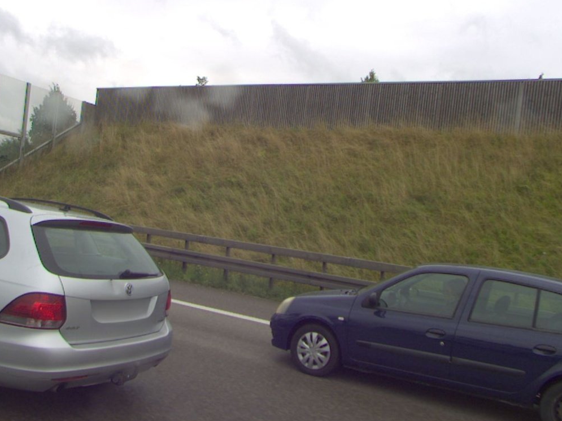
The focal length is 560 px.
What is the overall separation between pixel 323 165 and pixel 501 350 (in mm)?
17434

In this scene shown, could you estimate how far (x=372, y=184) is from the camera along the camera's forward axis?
20847mm

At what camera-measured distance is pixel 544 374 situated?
5.27 metres

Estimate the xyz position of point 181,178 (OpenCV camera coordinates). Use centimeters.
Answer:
(-436, -137, 2399)

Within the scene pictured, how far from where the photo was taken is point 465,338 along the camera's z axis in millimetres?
5594

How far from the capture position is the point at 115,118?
3201 centimetres

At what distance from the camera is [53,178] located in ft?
83.3

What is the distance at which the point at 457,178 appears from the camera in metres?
20.2

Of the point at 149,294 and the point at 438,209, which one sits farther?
the point at 438,209

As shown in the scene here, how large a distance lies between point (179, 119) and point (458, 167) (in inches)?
601

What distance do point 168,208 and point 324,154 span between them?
22.2 ft

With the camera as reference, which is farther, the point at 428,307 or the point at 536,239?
the point at 536,239

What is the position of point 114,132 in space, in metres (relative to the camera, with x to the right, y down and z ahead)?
(-8.97, -4.05, 29.21)

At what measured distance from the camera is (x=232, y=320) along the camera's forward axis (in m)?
8.98

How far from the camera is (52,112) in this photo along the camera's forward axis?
36.8 metres

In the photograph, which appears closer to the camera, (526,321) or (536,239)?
(526,321)

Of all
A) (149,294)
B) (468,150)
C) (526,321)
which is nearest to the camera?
(149,294)

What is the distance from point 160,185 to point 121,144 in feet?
17.6

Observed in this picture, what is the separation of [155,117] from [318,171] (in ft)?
40.9

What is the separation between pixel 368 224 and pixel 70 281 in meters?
16.1

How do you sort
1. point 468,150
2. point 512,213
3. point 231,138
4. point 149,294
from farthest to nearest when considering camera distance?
point 231,138, point 468,150, point 512,213, point 149,294

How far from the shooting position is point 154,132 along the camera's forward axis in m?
28.1

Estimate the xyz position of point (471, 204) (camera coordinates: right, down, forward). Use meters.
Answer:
(6.12, -0.17, 19.03)
